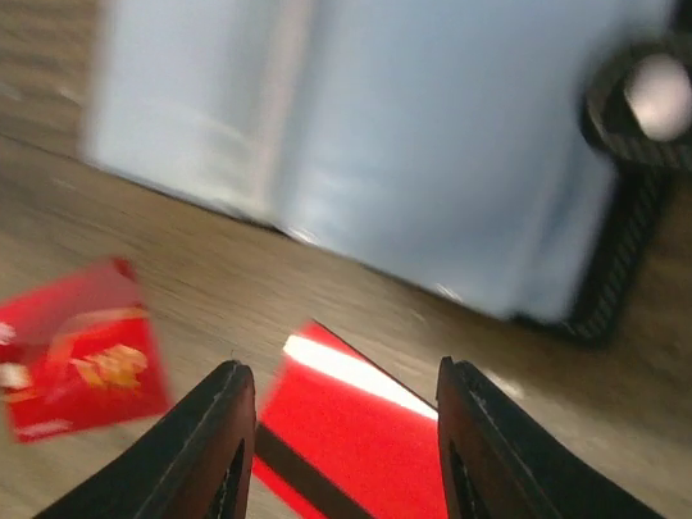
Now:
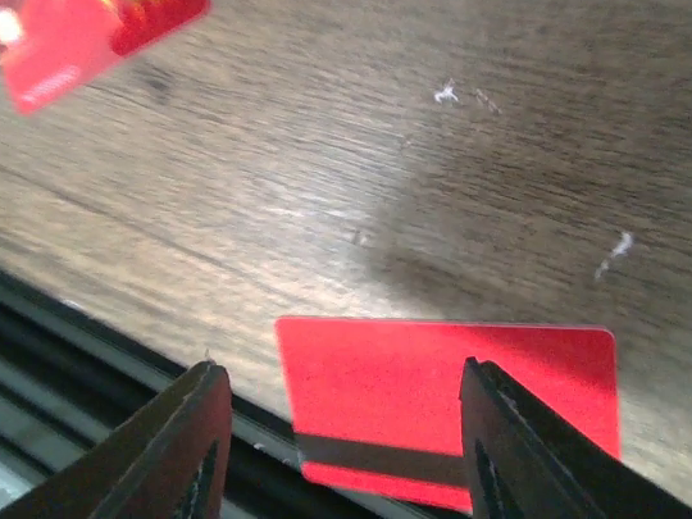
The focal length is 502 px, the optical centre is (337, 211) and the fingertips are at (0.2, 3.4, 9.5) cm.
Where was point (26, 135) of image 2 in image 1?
[21, 459]
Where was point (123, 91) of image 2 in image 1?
[102, 447]
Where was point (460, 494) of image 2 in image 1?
out of view
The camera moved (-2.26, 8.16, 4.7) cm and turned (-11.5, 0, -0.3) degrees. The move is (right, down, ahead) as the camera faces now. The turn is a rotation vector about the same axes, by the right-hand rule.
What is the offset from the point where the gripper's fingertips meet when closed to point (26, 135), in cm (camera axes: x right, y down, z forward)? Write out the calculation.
In image 1: (21, 459)
Lens distortion: small
Without the rotation = (21, 459) rotated by (11.5, 0, 0.3) degrees = (43, 342)
Parallax in y = 342 - 135 = 207 px
Pixels from centre = 342 - 211 = 131 px
Depth = (focal length * move down - pixels from centre * move ahead) / parallax = (502 * 8.16 - 131 * 4.7) / 207 = (4096.32 - 615.7) / 207 = 3480.62 / 207 = 16.8 cm
Right of the camera = (x - centre x) * depth / focal length = (26 - 337) * 16.8 / 502 = -10.4 cm
Down from the camera = (y - centre y) * depth / focal length = (135 - 211) * 16.8 / 502 = -2.5 cm
From the fingertips = (right, down, depth) - fingertips = (-10.4, -2.5, 16.8) - (0.2, 3.4, 9.5) = (-10.6, -5.9, 7.3) cm
Between the fingers? no
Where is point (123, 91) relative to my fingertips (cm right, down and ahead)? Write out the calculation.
In image 1: (102, 447)
Lens distortion: small
Without the rotation = (102, 447) rotated by (11.5, 0, 0.3) degrees = (117, 332)
Parallax in y = 332 - 91 = 241 px
Pixels from centre = 332 - 211 = 121 px
Depth = (focal length * move down - pixels from centre * move ahead) / parallax = (502 * 8.16 - 121 * 4.7) / 241 = (4096.32 - 568.7) / 241 = 3527.62 / 241 = 14.6 cm
Right of the camera = (x - centre x) * depth / focal length = (123 - 337) * 14.6 / 502 = -6.2 cm
Down from the camera = (y - centre y) * depth / focal length = (91 - 211) * 14.6 / 502 = -3.5 cm
From the fingertips = (right, down, depth) - fingertips = (-6.2, -3.5, 14.6) - (0.2, 3.4, 9.5) = (-6.4, -6.9, 5.1) cm
Between the fingers? no
